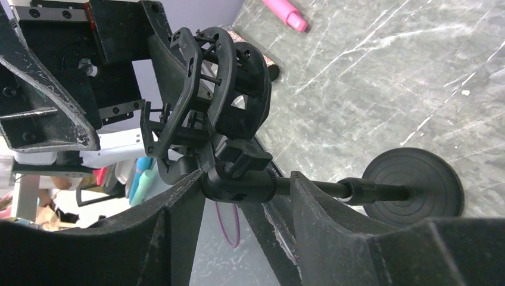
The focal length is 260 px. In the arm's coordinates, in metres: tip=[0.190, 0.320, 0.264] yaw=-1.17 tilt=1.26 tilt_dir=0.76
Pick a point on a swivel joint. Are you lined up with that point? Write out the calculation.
Swivel joint: pixel (238, 182)
Where the gripper would land if lowered vertically: (247, 174)
Offset right in the image ≈ 0.005 m (as if seen from straight overhead; perspective puts the point's pixel left of the landing spot)
Offset up in the image ≈ -0.005 m
Image right, in the arm's axes = (cos(yaw), sin(yaw)) = (cos(-1.17), sin(-1.17)) = (0.390, -0.921)
Image up, in the arm's axes = (-sin(yaw), cos(yaw)) = (0.921, 0.390)
Move = offset right × image right + offset up × image up = 0.005 × (0.390, -0.921) + (-0.005) × (0.921, 0.390) = (-0.003, -0.007) m
Goal = tip + move = (0.190, 0.320) + (-0.003, -0.007) = (0.187, 0.313) m
Length of the move = √((-0.003)² + (-0.007)²) = 0.008 m
Lined up (within 0.02 m)? 0.008 < 0.02, so yes
